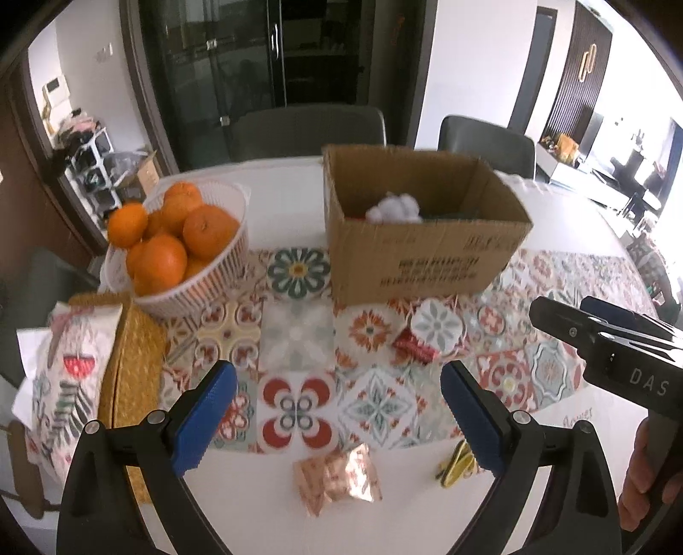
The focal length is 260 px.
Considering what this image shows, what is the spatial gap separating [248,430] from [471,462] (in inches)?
10.06

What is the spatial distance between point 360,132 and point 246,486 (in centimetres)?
68.5

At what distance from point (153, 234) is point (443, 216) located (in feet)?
1.520

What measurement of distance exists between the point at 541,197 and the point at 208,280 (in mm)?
814

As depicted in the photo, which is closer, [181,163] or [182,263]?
[182,263]

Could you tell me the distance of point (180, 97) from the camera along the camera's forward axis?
99.1cm

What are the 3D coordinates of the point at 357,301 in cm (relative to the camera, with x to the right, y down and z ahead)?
(2.4, 1.4, 33.5)

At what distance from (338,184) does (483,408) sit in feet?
1.079

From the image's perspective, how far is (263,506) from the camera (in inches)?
8.08

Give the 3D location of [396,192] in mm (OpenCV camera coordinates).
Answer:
(85, -144, 359)

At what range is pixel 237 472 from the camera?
22.5 centimetres

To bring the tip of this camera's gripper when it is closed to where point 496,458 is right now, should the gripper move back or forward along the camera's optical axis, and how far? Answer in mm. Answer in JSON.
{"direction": "back", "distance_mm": 74}

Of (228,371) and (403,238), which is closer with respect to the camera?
(228,371)

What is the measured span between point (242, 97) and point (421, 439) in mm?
1608

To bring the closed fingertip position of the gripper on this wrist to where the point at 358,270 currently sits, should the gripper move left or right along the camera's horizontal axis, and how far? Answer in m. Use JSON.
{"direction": "right", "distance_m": 0.022}

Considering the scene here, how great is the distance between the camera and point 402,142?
135.8cm

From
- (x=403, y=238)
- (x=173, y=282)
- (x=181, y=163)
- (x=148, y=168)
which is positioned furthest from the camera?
(x=181, y=163)

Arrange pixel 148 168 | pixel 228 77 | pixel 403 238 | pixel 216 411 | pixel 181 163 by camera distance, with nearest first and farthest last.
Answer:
pixel 216 411 → pixel 403 238 → pixel 228 77 → pixel 148 168 → pixel 181 163

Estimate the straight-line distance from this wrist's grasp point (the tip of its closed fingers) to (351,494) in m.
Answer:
0.173

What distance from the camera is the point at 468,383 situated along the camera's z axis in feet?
0.287

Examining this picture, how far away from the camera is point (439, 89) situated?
39.50 inches

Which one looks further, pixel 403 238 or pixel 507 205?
pixel 507 205

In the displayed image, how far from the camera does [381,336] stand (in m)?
0.324

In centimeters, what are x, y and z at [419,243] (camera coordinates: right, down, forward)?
(7.9, -4.6, 24.7)

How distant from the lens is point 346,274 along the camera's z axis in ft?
0.918

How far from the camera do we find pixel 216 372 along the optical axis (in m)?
0.096

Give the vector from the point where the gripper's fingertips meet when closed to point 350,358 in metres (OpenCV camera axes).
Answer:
(0.014, 0.047, 0.177)
